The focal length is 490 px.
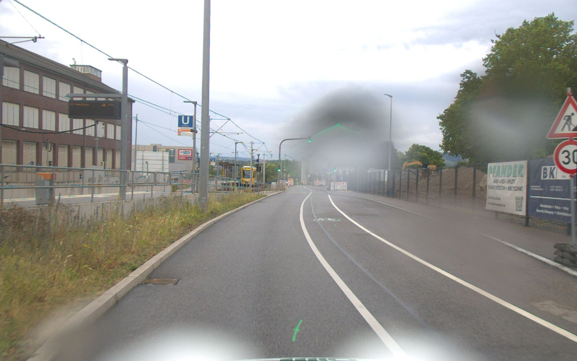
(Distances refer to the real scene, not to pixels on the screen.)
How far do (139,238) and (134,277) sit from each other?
10.7 ft

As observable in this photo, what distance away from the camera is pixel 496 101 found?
2422 inches

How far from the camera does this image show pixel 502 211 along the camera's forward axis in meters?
17.9

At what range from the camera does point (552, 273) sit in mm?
8304

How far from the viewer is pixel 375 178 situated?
46415 millimetres

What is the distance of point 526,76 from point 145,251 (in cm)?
6192

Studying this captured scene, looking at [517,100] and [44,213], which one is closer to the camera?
[44,213]

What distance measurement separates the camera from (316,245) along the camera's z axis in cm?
1114

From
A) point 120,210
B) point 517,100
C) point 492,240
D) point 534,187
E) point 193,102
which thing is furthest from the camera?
point 517,100

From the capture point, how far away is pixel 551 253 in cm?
944

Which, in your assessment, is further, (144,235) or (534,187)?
(534,187)

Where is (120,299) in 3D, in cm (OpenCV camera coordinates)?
(-213, 143, 597)

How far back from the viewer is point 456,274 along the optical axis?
25.5ft

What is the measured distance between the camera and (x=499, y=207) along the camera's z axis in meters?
18.1

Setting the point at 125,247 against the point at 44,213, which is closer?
the point at 125,247

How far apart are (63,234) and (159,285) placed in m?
3.72

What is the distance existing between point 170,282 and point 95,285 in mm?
1138

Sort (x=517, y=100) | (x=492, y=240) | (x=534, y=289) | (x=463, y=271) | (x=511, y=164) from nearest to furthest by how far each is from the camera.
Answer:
(x=534, y=289), (x=463, y=271), (x=492, y=240), (x=511, y=164), (x=517, y=100)

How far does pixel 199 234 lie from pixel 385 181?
99.2ft

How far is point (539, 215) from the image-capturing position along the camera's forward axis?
14902 mm

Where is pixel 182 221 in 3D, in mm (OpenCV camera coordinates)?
(-3330, 1263, 14565)

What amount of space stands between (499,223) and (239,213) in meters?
10.6

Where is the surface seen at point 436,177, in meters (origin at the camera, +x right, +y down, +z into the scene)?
(7.86, -0.01, 26.61)
